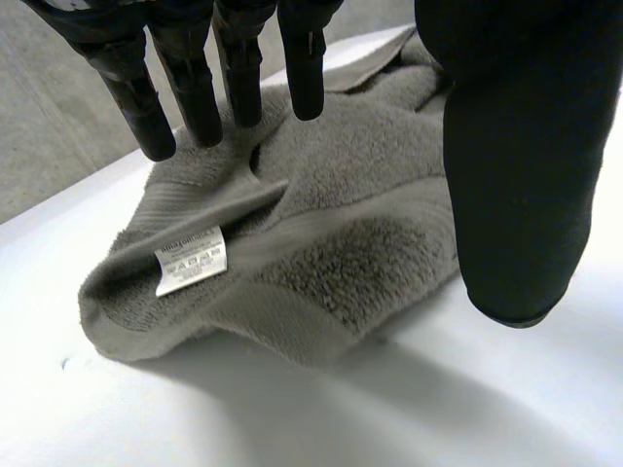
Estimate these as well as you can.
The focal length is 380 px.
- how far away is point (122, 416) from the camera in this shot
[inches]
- About 9.0 inches.
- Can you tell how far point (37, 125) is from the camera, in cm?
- About 60.9 centimeters.
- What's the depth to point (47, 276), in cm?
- About 40.6 centimeters.
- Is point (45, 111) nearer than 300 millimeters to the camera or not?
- Nope.
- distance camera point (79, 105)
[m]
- About 0.639 meters.
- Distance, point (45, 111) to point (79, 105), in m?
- About 0.051 meters.
